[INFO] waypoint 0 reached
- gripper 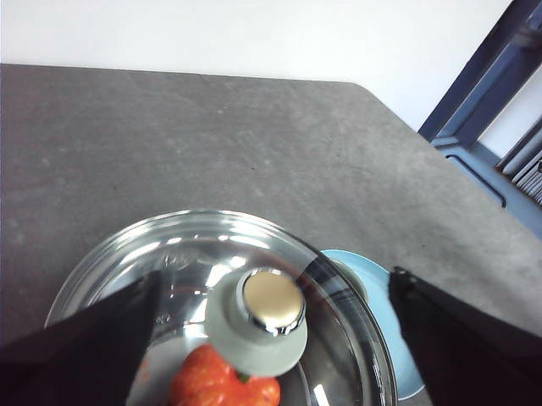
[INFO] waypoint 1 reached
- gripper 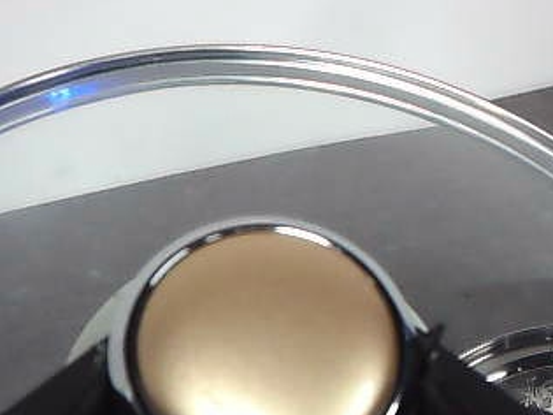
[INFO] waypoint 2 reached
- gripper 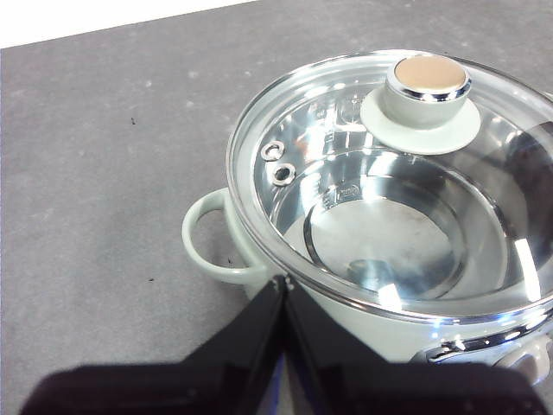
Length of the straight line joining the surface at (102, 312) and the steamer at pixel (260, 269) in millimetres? 195 mm
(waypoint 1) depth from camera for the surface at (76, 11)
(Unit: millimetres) 754 mm
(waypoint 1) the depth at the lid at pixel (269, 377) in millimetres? 102 mm
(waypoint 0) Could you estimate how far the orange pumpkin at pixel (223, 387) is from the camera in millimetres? 269 mm
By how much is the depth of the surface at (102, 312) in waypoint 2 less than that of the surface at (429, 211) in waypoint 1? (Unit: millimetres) 435 mm
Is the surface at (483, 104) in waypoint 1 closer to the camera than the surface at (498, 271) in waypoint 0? yes
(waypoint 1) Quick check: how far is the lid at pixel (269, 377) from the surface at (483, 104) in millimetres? 130 mm
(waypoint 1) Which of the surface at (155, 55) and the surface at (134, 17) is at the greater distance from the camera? the surface at (134, 17)
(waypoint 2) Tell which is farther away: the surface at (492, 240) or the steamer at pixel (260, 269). the surface at (492, 240)
